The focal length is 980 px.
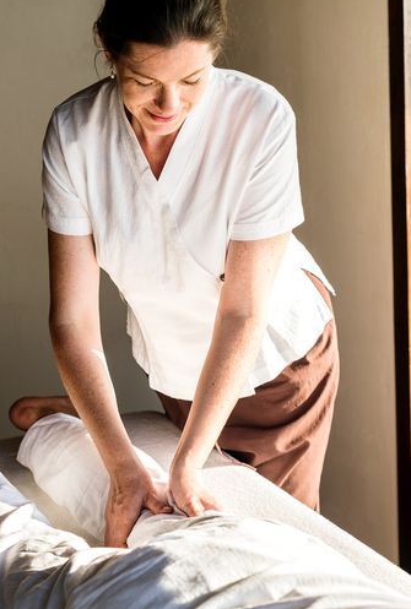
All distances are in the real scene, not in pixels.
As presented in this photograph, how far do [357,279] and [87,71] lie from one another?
1.45 metres

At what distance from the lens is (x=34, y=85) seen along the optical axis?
3439 mm

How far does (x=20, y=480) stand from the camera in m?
2.03

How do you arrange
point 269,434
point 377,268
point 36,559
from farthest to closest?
point 377,268, point 269,434, point 36,559

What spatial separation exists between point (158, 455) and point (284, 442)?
263 millimetres

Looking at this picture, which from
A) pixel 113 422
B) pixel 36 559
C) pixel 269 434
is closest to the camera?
pixel 36 559

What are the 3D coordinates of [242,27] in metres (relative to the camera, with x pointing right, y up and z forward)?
(0.11, 0.85, 3.01)

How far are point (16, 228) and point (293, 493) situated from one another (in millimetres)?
1797

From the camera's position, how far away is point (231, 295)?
1.74 metres

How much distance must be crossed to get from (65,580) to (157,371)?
0.83 meters

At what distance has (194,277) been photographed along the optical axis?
72.3 inches

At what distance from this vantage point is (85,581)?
3.83 ft

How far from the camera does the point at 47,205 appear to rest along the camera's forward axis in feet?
5.92

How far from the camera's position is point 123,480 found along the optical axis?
1658mm

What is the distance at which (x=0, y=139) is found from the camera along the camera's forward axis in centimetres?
344

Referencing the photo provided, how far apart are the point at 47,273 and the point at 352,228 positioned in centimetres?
137

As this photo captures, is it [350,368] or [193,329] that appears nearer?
[193,329]

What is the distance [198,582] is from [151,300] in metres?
0.87

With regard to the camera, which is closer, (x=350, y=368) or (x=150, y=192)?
(x=150, y=192)

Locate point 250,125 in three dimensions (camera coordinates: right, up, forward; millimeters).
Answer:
(82, 323, 1777)

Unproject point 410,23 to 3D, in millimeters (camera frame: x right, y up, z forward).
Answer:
(459, 629, 2197)

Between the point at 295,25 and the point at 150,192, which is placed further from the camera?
the point at 295,25

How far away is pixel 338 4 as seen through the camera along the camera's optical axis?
2.46 meters
